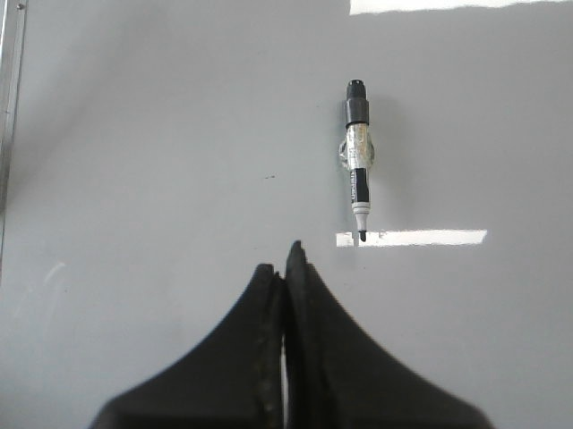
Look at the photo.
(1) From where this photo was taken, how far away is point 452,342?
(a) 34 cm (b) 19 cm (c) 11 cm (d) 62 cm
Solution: a
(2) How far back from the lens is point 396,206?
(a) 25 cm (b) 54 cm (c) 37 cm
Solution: c
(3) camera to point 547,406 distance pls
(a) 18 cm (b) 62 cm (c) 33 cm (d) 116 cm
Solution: c
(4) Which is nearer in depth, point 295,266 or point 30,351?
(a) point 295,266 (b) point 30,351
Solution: a
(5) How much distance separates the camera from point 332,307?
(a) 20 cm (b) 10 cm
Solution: b
